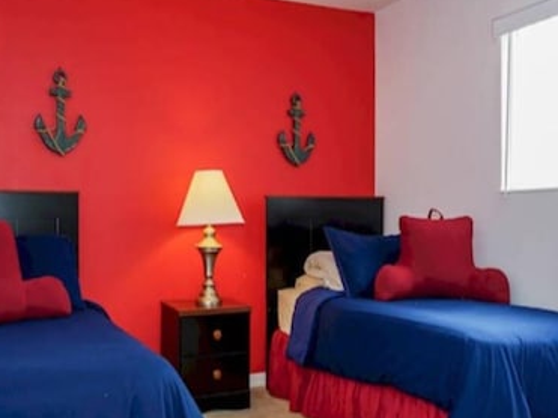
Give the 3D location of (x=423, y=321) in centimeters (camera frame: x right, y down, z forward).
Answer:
(60, 47, 253)

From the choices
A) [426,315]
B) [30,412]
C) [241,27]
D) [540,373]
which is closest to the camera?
[30,412]

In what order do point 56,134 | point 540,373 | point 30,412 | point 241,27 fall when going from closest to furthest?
1. point 30,412
2. point 540,373
3. point 56,134
4. point 241,27

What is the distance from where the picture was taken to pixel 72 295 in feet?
8.48

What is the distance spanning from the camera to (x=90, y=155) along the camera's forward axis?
327cm

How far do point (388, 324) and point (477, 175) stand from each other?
4.03 ft

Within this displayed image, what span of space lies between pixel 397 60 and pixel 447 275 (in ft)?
5.38

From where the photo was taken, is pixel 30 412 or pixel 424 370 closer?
pixel 30 412

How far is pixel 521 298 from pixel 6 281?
97.8 inches

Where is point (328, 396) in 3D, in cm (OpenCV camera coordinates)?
(25, 95, 301)

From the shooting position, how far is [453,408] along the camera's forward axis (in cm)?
221

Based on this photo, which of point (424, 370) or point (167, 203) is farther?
point (167, 203)

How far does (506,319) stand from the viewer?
257 cm

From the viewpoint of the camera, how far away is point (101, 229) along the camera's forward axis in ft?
10.8

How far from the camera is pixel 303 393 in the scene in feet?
10.6

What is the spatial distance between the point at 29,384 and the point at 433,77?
9.99 feet

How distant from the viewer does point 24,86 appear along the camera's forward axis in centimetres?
311

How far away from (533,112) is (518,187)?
1.29ft

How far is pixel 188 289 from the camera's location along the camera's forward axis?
11.7 feet

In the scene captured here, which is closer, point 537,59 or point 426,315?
point 426,315

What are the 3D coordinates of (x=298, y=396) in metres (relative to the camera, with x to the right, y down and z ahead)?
(0.10, 1.03, 3.25)

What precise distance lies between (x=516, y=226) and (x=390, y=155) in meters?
1.13

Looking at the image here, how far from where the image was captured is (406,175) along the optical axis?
396 centimetres
